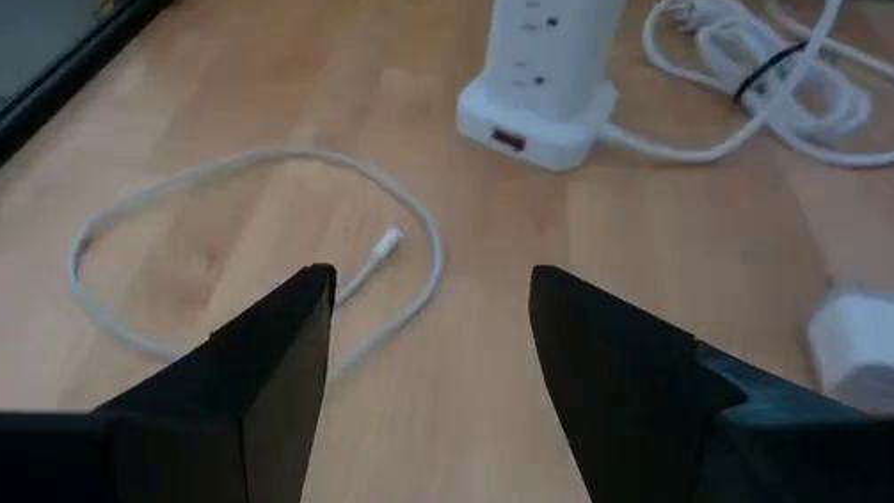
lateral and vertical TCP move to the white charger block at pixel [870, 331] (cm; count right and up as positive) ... +19, -8
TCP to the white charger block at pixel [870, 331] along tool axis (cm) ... 10
